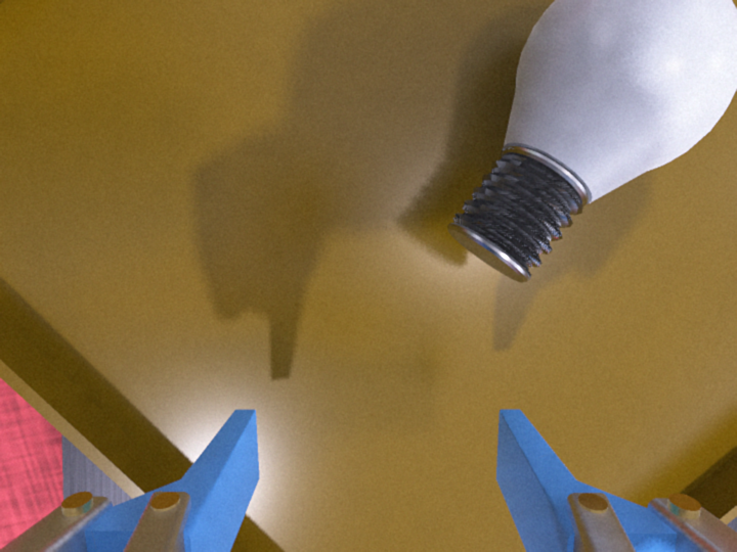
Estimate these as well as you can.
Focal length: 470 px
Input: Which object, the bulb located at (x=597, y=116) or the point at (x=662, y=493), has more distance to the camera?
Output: point at (x=662, y=493)
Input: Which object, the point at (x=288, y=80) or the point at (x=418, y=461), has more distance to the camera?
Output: point at (x=418, y=461)
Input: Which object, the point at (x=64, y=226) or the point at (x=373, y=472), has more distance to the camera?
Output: point at (x=373, y=472)
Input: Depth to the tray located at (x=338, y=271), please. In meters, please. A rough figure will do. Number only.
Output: 0.14
